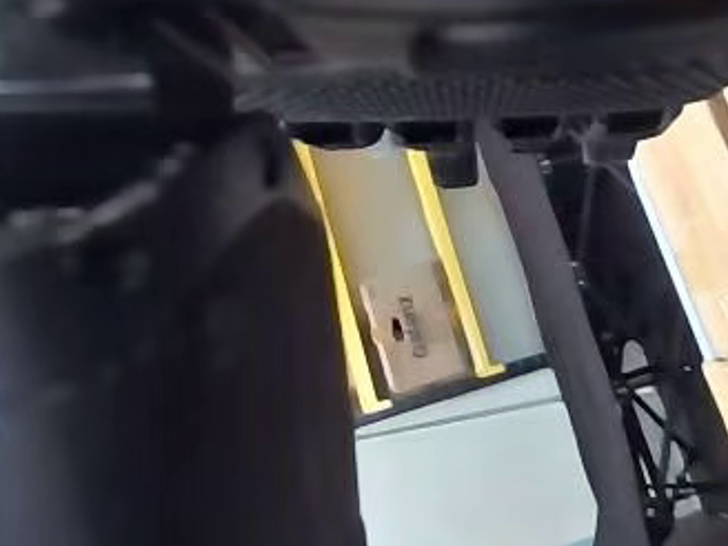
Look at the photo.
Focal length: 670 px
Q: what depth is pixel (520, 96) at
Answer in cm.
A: About 7.1 cm.
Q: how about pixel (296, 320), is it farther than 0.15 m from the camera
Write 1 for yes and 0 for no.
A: 0
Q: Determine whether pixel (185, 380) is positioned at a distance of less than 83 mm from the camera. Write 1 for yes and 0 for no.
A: 1
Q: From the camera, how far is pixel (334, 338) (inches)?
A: I'd estimate 2.7 in.
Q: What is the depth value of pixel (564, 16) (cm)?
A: Estimated at 5.8 cm.
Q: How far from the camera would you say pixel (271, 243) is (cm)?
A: About 6.2 cm.
